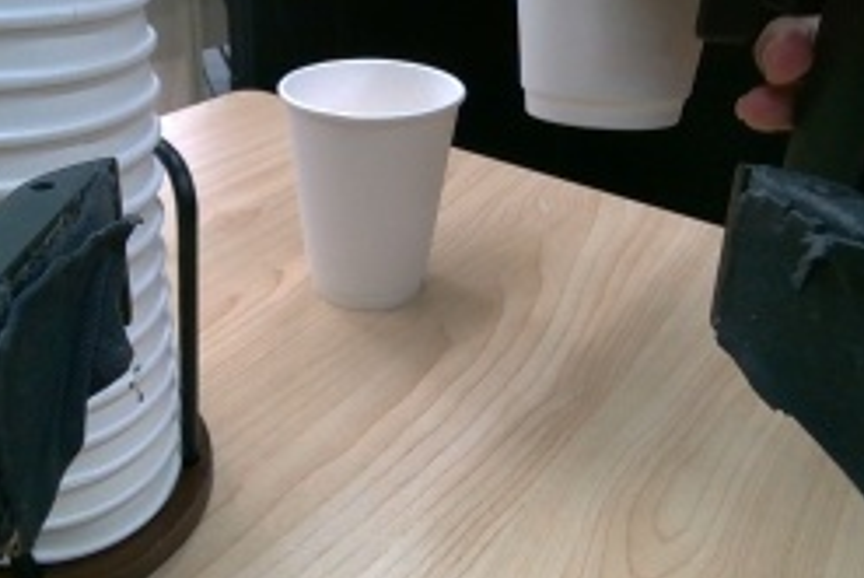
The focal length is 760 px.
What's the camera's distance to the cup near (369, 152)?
34 centimeters

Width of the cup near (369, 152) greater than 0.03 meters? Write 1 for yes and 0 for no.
1

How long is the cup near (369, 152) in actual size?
13 centimeters

